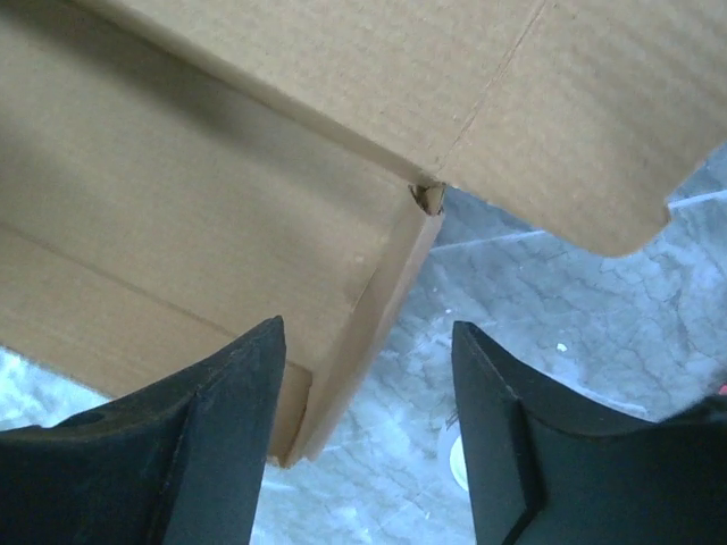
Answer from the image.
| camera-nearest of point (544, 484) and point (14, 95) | Point (544, 484) |
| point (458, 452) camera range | 8.3 inches |
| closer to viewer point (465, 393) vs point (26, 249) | Point (465, 393) |
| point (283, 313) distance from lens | 7.8 inches |
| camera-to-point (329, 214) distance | 7.3 inches |
